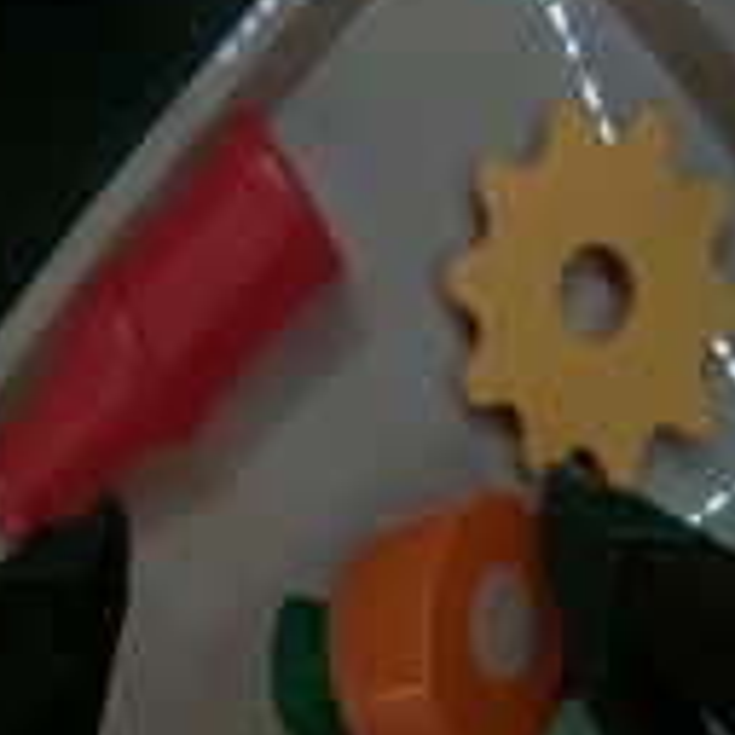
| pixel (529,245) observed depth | 16.7 cm |
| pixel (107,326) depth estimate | 15.3 cm |
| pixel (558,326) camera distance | 16.6 cm |
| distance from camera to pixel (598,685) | 12.8 cm |
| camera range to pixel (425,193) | 17.5 cm |
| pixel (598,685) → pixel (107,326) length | 9.0 cm |
